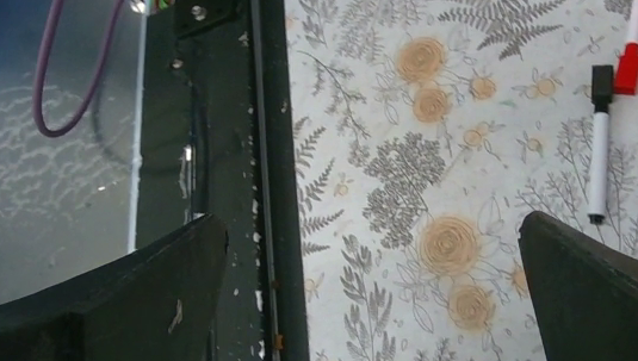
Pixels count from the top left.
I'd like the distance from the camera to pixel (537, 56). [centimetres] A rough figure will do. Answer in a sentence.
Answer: The distance between the lens and pixel (537, 56) is 35 centimetres.
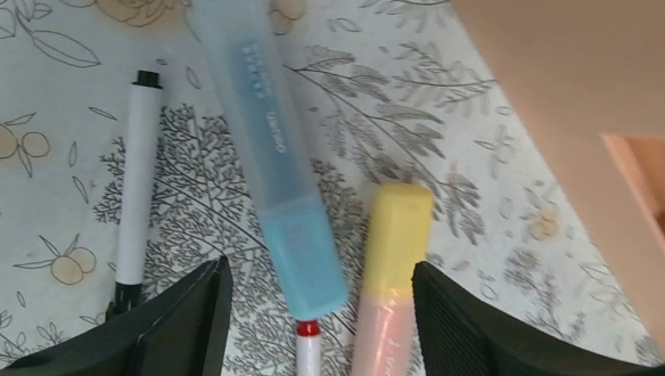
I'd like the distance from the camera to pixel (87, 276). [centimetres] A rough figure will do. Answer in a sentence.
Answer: The distance between the lens and pixel (87, 276) is 17 centimetres.
